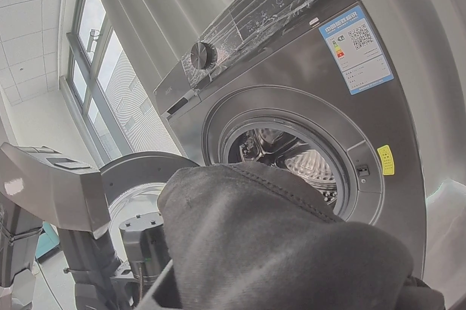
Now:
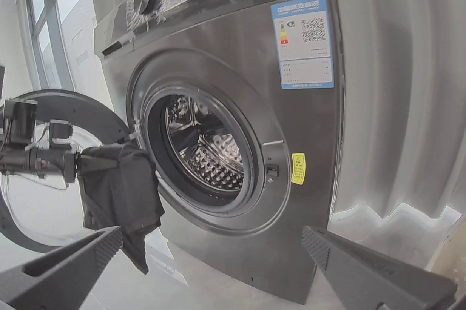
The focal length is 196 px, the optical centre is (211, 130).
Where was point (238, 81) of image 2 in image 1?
[309, 100]
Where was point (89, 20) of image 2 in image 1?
[127, 87]
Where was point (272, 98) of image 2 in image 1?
[344, 106]
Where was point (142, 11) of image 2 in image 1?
[203, 66]
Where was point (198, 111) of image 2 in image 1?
[264, 142]
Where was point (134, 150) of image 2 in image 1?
moved
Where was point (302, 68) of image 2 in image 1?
[362, 71]
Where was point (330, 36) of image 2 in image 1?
[376, 37]
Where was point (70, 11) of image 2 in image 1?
[108, 83]
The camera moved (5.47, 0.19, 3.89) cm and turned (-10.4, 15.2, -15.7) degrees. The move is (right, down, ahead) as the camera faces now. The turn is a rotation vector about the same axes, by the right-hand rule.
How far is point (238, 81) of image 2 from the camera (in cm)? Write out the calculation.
Same point in image 1: (309, 100)
Lens distortion: too large to triangulate
Depth by eye ≈ 28.8 cm
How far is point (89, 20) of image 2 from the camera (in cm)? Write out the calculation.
Same point in image 1: (127, 87)
Lens distortion: too large to triangulate
Depth by eye ≈ 161.4 cm
